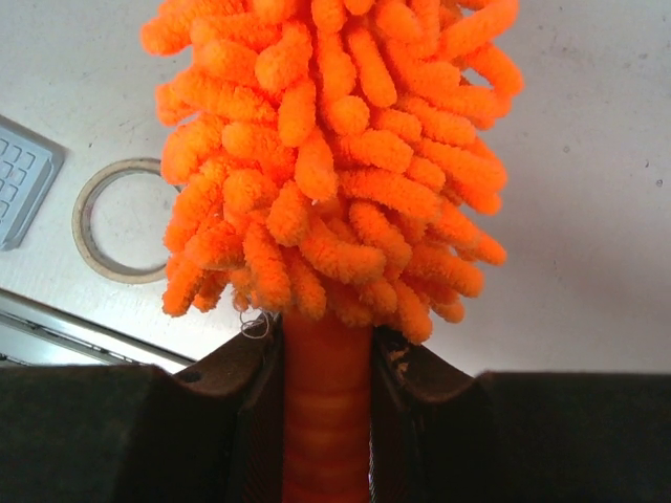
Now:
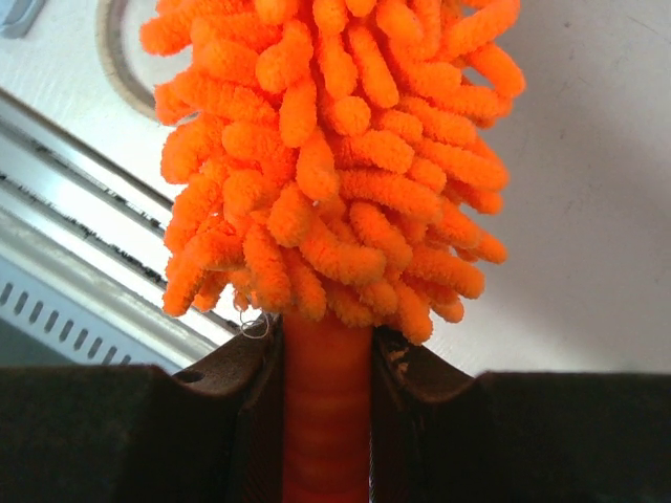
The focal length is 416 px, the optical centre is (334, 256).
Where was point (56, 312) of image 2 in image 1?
hidden
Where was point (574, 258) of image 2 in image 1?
[473, 305]
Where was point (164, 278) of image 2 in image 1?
hidden
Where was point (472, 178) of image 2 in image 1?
moved
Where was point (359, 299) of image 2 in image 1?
moved
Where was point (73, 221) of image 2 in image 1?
hidden
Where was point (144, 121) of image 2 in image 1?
[116, 285]
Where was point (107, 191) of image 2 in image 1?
[93, 347]
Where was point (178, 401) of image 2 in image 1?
on the gripper
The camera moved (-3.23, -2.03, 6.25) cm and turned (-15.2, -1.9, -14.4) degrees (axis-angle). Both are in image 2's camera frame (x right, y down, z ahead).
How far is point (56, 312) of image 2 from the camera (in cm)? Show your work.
Same point in image 1: hidden, so can't triangulate
Estimated depth ≈ 27.3 cm
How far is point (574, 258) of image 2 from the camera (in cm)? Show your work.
Same point in image 1: (473, 305)
Lens distortion: small
Without the rotation = (473, 305) rotated by (15.2, 1.9, 14.4) degrees = (485, 230)
Parallax in x = 485 - 574 = -89 px
Pixels from centre = 485 - 334 = 151 px
Depth = (focal length * move right - pixels from centre * move ahead) / parallax = (416 * (-3.23) - 151 * 6.25) / (-89) = (-1343.68 - 943.75) / (-89) = -2287.43 / (-89) = 25.7 cm
